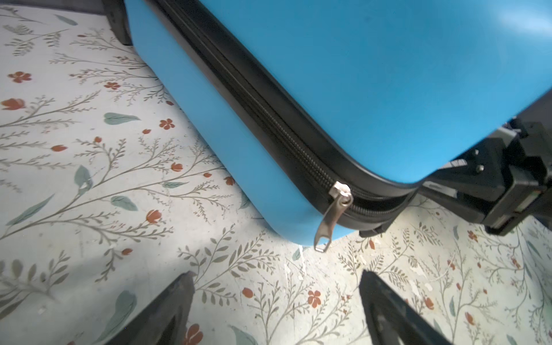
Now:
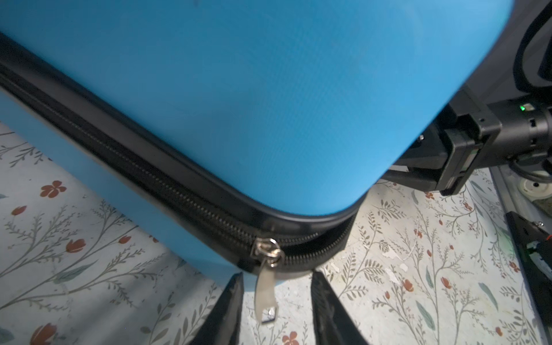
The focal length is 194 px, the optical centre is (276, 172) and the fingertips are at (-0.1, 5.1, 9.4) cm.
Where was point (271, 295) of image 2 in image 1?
[328, 233]
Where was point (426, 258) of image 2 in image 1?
[454, 289]
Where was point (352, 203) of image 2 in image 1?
[412, 182]
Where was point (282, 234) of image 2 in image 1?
[355, 186]
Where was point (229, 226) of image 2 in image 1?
[316, 166]
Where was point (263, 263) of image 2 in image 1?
[336, 200]
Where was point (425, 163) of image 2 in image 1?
[479, 192]
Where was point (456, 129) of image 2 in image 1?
[521, 168]
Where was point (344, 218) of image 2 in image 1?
[402, 192]
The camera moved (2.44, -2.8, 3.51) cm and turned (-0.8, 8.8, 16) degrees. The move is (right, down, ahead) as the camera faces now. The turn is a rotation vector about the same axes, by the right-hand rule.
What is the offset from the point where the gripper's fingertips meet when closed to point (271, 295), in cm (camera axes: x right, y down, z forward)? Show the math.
In image 1: (328, 233)
Lens distortion: small
With the camera's turn undone = (328, 233) rotated by (0.8, -8.8, -16) degrees = (311, 216)
Disparity in y = 216 - 295 = -79 px
Pixels from centre = 216 - 172 = 44 px
Depth = (focal length * move down - pixels from centre * move ahead) / disparity = (194 * (-2.8) - 44 * 3.51) / (-79) = (-543.2 - 154.44) / (-79) = -697.64 / (-79) = 8.8 cm
Right of the camera ≈ -0.2 cm
Down from the camera ≈ 5.2 cm
Offset = (right, down, depth) - fingertips = (-0.2, 5.2, 8.8) - (-0.1, 5.1, 9.4) = (-0.1, 0.1, -0.6) cm
Is that point where the fingertips would close? yes
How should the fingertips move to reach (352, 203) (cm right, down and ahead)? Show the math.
In image 1: (412, 182)
Lens distortion: small
With the camera's turn undone = (412, 182) rotated by (0.8, -8.8, -16) degrees = (369, 148)
Disparity in y = 148 - 203 = -55 px
Pixels from centre = 148 - 172 = -24 px
Depth = (focal length * move down - pixels from centre * move ahead) / disparity = (194 * (-2.8) - (-24) * 3.51) / (-55) = (-543.2 - (-84.24)) / (-55) = -458.96 / (-55) = 8.3 cm
Right of the camera = (x - centre x) * depth / focal length = (352 - 276) * 8.3 / 194 = 3.3 cm
Down from the camera = (y - centre y) * depth / focal length = (203 - 172) * 8.3 / 194 = 1.3 cm
Offset = (right, down, depth) - fingertips = (3.3, 1.3, 8.3) - (-0.1, 5.1, 9.4) = (3.4, -3.8, -1.1) cm
Is that point where the fingertips would close? no
